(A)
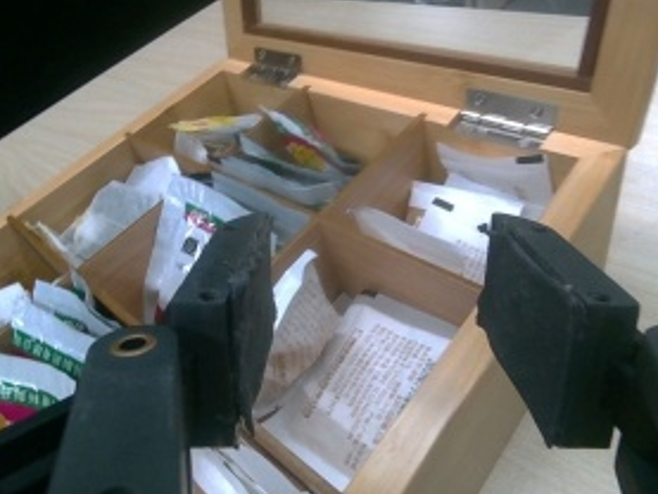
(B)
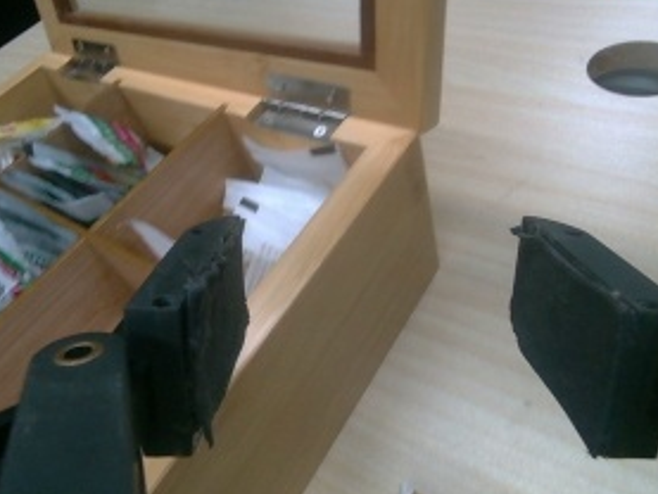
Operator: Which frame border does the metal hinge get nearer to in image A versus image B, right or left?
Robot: Right.
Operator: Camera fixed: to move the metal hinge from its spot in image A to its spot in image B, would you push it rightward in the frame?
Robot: No.
